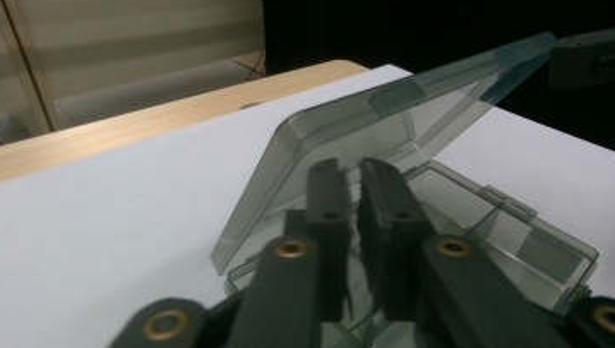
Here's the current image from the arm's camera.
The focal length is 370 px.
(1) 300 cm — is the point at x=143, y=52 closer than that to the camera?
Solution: yep
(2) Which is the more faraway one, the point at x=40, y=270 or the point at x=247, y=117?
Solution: the point at x=247, y=117
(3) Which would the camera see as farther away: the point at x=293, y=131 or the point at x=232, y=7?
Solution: the point at x=232, y=7
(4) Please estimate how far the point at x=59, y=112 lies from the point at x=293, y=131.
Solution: 155.6 cm
